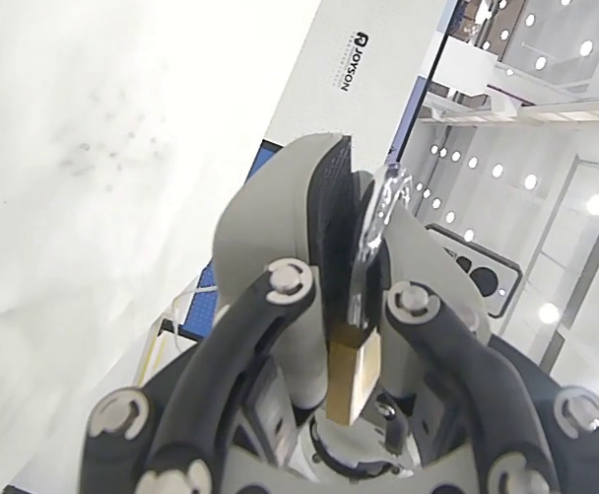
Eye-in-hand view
**I want to know how far pixel column 94, row 190 is from the camera. [metres] Roughly is fine.**
~0.24 meters

**If you measured straight from pixel column 34, row 217 to pixel column 0, row 17 with a ruler, what would you get in metres? Roughly is fine.**
~0.09 meters

**Say the depth of pixel column 64, row 333. [metres] Roughly is fine.**
~0.30 meters

**Is pixel column 34, row 217 nearer than 0.3 meters to the camera or not?**
yes

